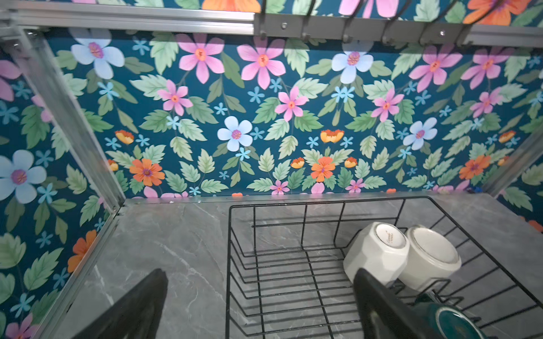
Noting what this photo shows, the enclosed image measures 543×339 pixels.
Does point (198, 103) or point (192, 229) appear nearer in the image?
point (198, 103)

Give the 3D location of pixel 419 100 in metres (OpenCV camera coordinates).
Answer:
(0.384, -0.160, 0.462)

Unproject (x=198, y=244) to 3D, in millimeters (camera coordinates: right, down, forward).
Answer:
(-149, 160, 438)

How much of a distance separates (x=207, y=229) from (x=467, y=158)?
782 millimetres

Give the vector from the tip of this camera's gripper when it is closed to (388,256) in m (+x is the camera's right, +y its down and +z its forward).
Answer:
(0.199, 0.077, 0.204)

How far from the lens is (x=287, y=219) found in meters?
0.505

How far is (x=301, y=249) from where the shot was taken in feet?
1.451

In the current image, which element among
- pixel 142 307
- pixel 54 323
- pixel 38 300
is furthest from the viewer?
pixel 38 300

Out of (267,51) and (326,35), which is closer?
(326,35)

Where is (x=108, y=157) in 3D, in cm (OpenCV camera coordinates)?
(-38.9, -3.1, 48.0)

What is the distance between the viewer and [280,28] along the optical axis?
0.326m

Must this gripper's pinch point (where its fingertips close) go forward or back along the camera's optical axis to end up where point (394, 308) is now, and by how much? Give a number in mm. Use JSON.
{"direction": "back", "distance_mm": 28}

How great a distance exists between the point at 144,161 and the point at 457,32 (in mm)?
718

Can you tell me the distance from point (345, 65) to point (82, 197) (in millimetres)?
666

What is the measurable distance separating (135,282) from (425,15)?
744 mm

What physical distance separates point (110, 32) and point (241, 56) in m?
0.234

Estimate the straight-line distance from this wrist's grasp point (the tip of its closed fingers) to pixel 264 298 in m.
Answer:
0.318

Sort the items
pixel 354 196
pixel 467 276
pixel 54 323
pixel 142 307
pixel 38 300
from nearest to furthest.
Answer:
pixel 142 307 → pixel 54 323 → pixel 38 300 → pixel 467 276 → pixel 354 196

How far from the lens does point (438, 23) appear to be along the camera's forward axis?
1.124 feet

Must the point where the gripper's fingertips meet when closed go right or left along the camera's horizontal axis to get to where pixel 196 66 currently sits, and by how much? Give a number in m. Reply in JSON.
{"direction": "left", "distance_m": 0.133}

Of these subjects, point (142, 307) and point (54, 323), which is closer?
point (142, 307)

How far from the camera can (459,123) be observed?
1.658ft

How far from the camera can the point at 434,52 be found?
0.405 meters

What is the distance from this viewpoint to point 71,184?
42.4 centimetres

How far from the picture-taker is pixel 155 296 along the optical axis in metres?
0.085

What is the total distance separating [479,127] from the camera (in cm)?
51.6

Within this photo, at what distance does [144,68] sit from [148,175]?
25.8 cm
